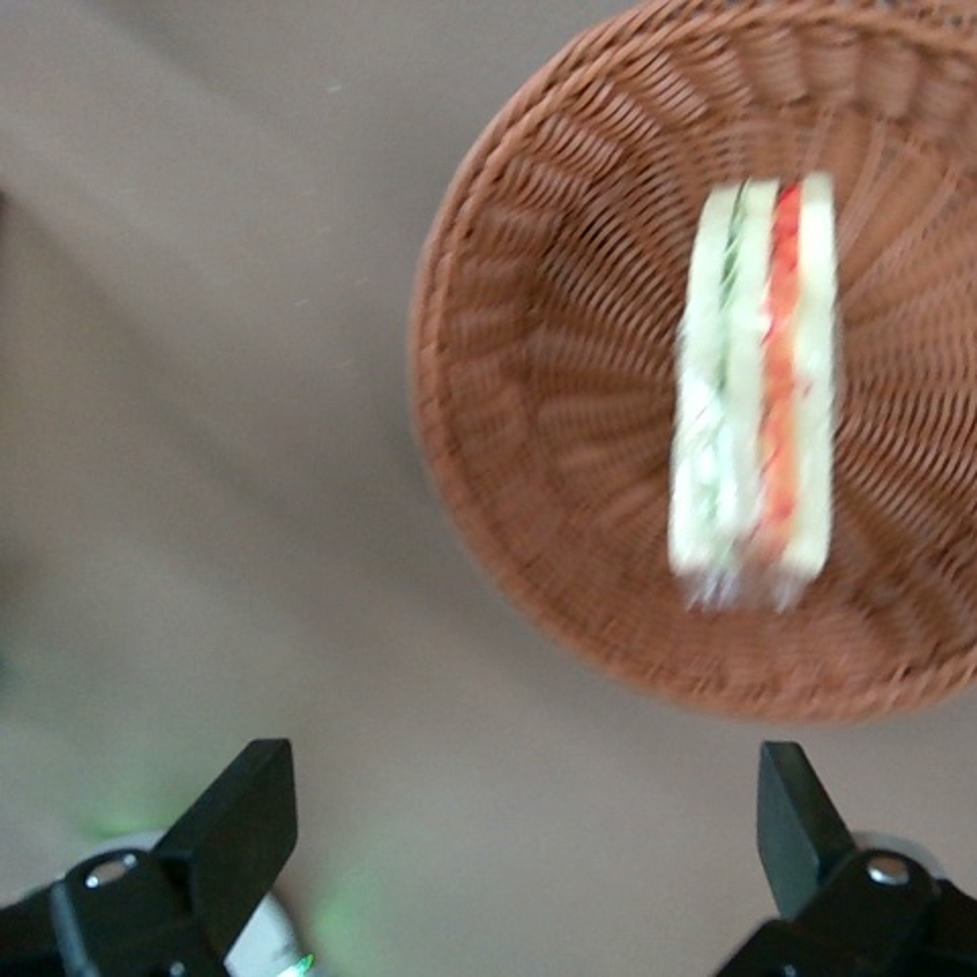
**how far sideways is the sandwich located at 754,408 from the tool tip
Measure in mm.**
right: 66 millimetres

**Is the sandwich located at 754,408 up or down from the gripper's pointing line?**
up

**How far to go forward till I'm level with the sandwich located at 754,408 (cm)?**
~10.8 centimetres

